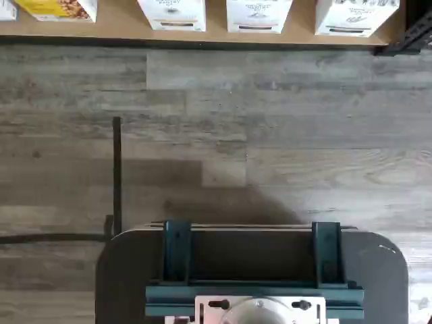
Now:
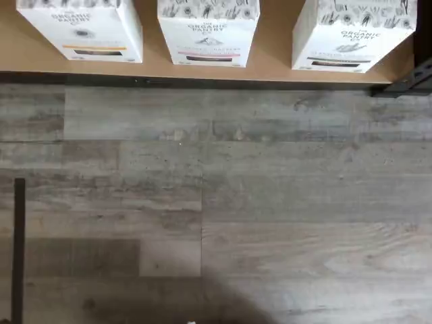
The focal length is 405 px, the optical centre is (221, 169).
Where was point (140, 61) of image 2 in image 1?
[204, 30]
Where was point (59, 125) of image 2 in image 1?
[143, 79]
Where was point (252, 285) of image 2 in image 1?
[282, 193]
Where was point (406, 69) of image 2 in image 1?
[398, 34]
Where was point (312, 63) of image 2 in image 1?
[330, 30]
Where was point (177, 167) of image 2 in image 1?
[228, 109]
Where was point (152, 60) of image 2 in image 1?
[212, 29]
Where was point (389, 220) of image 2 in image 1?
[385, 147]
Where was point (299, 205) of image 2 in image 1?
[317, 137]
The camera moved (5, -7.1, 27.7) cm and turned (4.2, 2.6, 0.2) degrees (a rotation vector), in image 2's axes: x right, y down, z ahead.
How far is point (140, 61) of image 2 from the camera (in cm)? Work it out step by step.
Match in image 1: (204, 30)
Lens distortion: small
Corrected for the turn = (204, 30) rotated by (-4.2, -2.6, -0.2) degrees = (186, 62)
Disparity in x = 186 - 140 = 46 px
Pixels from centre = 186 - 221 = -35 px
Depth = (focal length · move right - pixels from centre · move ahead) / disparity = (405 · 5 - (-35) · 27.7) / 46 = (2025 - (-969.5)) / 46 = 2994.5 / 46 = 65.1 cm
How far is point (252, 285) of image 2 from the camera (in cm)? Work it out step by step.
Match in image 1: (282, 193)
Lens distortion: small
Corrected for the turn = (282, 193) rotated by (-4.2, -2.6, -0.2) degrees = (264, 223)
Disparity in y = 223 - 285 = -62 px
Pixels from centre = 223 - 169 = 54 px
Depth = (focal length · move down - pixels from centre · move ahead) / disparity = (405 · (-7.1) - 54 · 27.7) / (-62) = (-2875.5 - 1495.8) / (-62) = -4371.3 / (-62) = 70.5 cm
